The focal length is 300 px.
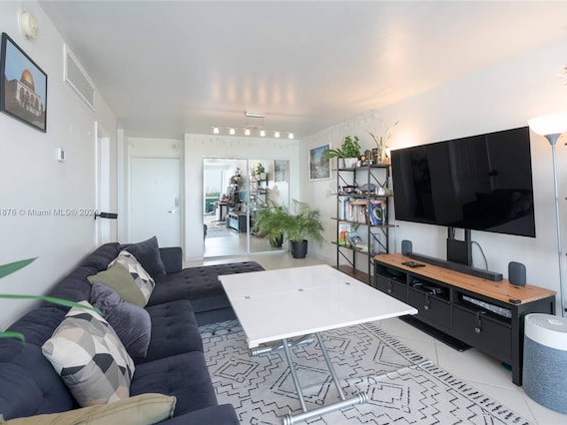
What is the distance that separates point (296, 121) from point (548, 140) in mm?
3307

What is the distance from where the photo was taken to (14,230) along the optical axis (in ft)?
5.14

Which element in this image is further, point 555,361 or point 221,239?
point 221,239

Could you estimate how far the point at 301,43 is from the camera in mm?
2375

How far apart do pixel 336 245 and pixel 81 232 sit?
3.50 meters

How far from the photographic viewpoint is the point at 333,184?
5.23m

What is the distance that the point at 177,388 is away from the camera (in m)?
1.38

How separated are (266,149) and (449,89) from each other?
3.88 metres

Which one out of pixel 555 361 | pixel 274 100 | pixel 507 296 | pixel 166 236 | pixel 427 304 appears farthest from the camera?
pixel 166 236

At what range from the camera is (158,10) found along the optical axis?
1.97 meters

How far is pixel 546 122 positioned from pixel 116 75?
3.60 meters

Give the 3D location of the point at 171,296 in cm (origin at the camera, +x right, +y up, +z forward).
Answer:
(-97, -73, 263)

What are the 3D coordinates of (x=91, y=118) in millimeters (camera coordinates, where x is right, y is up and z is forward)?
(-1940, 952, 3104)

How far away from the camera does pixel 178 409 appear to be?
124 cm

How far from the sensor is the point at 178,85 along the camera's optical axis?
10.6ft

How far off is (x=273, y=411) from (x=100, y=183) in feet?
11.2

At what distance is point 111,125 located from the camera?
13.8 feet

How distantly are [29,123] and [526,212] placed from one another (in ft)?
10.8

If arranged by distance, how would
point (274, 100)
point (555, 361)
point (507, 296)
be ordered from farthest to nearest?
point (274, 100) > point (507, 296) > point (555, 361)

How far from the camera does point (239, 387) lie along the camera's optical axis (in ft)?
6.72

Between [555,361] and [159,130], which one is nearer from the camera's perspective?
[555,361]

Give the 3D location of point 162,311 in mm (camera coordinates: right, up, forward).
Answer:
(-907, -743, 2288)

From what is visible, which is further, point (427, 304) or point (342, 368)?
point (427, 304)
